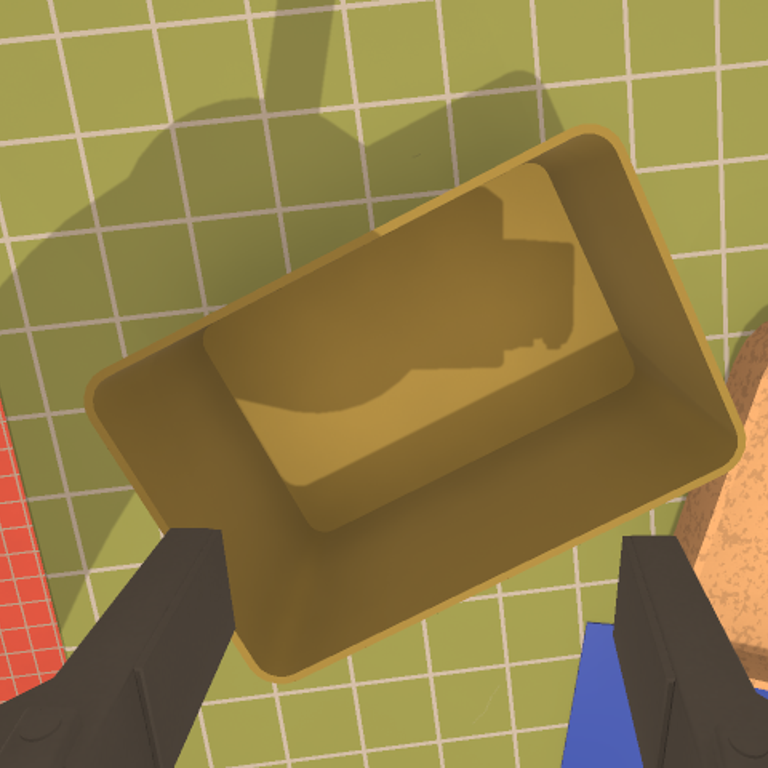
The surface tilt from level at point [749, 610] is 0 degrees.
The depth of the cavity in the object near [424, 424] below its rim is 9 cm.
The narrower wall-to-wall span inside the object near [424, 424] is 9 cm.
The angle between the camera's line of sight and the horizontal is 77 degrees.
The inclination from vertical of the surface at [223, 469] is 0 degrees.
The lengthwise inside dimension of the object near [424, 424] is 13 cm.
